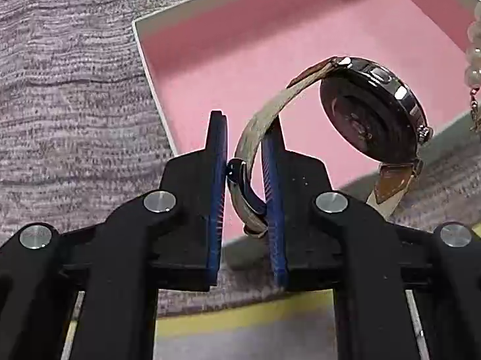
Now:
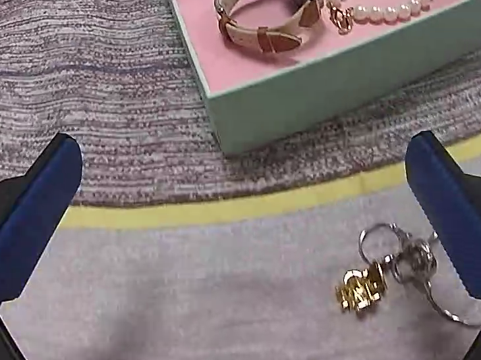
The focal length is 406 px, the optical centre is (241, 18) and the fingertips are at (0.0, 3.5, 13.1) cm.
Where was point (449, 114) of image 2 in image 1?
[442, 210]
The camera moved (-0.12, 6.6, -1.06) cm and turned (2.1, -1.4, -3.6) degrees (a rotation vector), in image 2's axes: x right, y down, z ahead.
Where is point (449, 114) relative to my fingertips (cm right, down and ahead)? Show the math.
Same point in image 1: (442, 210)
Lens distortion: too large to triangulate
Depth by eye: about 18.2 cm
Right of the camera: about 10.5 cm
Down from the camera: about 4.9 cm
From the fingertips = (right, down, depth) - fingertips = (10.5, 4.9, 18.2) - (0.0, 3.5, 13.1) = (10.5, 1.4, 5.1) cm
Between the fingers? no
